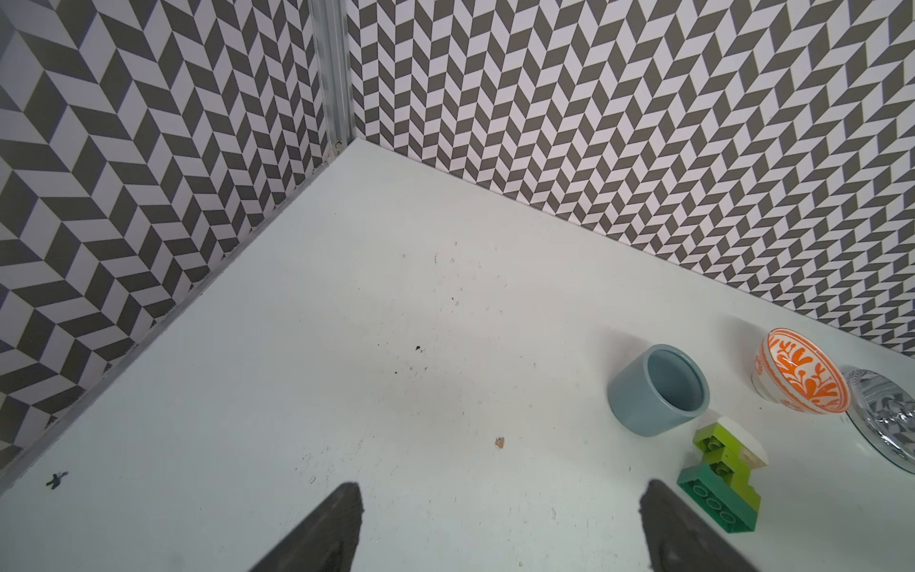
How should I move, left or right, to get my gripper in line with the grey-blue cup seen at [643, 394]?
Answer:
right
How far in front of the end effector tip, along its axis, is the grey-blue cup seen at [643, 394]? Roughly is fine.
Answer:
19 centimeters
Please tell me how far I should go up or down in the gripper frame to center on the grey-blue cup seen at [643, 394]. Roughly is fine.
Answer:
down 13 centimeters
